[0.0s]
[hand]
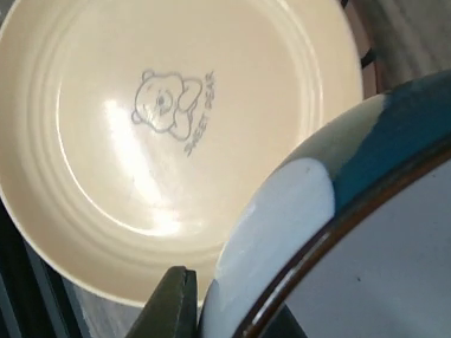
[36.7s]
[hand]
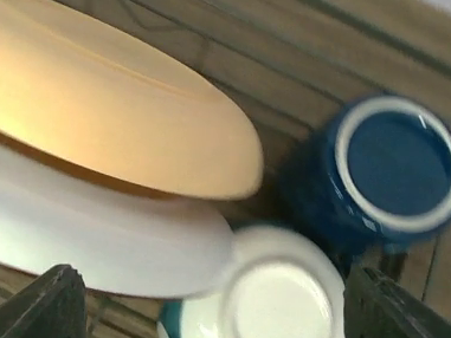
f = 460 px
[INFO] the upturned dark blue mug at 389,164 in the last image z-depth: 0.244 meters.
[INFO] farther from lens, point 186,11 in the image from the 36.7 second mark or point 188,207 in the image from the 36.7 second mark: Point 186,11 in the image from the 36.7 second mark.
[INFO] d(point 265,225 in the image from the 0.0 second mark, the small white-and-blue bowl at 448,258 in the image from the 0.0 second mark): 0.065 meters.
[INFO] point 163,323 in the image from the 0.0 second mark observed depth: 0.069 meters.
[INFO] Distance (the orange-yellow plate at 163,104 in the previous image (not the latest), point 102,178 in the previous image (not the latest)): 0.054 meters.
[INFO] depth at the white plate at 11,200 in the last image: 0.131 meters.
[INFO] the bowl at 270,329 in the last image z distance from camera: 0.232 meters.
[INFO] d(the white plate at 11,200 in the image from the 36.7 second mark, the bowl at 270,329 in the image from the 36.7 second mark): 0.148 meters.
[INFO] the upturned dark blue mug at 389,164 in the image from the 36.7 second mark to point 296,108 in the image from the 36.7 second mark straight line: 0.129 meters.
